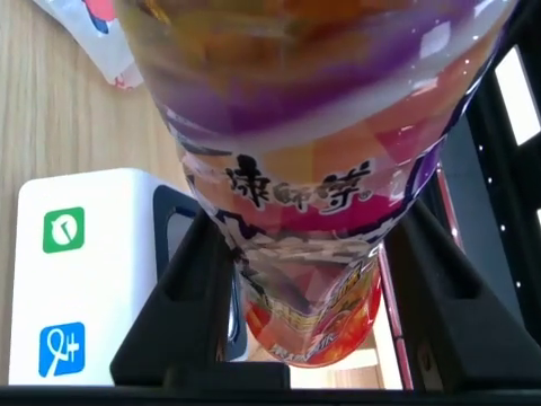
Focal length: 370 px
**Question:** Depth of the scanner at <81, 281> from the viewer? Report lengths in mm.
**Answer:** 151

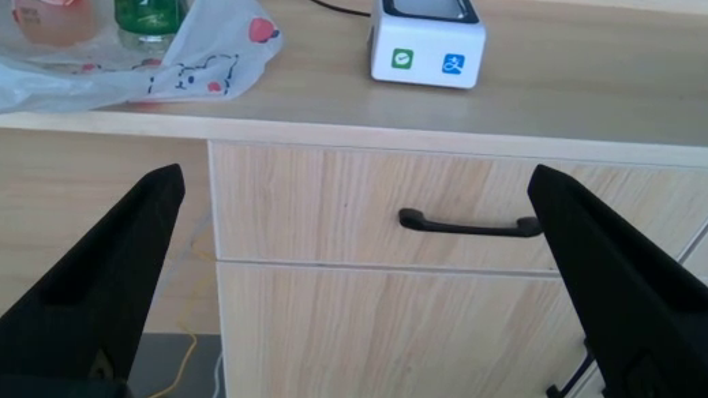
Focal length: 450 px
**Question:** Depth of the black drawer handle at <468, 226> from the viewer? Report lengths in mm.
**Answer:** 396

